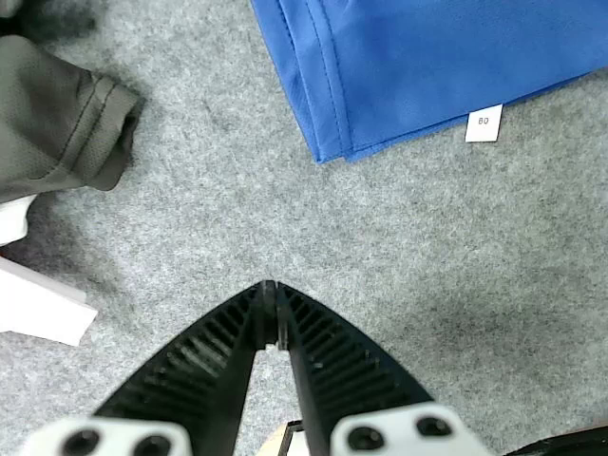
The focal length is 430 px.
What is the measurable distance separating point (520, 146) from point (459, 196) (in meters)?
0.034

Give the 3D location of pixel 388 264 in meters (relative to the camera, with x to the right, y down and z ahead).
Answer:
(0.049, 0.021, 0.220)

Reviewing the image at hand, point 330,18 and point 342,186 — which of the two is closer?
point 330,18

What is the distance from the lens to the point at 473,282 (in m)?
0.220

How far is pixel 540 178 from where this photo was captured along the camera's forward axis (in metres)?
0.204

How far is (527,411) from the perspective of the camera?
0.237 metres

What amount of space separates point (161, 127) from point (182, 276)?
0.077 metres

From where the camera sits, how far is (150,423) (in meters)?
0.079

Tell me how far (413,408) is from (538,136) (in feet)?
0.550

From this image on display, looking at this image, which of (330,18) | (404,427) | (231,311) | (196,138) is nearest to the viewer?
(404,427)

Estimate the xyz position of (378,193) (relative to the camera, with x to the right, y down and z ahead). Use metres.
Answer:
(0.042, -0.015, 0.210)

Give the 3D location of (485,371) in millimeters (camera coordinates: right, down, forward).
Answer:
(104, 80, 233)

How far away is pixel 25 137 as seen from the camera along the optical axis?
0.169 meters

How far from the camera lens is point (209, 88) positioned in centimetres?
20.0

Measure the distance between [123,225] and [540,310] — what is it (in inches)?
8.57

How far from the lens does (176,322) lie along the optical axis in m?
0.235

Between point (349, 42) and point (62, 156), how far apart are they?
127 mm

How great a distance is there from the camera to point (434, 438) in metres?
0.073

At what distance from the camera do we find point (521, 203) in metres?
0.208

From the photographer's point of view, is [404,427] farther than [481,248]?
No

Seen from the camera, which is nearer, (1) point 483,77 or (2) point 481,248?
(1) point 483,77

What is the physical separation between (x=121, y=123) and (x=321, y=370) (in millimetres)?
148

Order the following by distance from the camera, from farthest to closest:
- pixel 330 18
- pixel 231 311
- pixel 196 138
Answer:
pixel 196 138 → pixel 330 18 → pixel 231 311
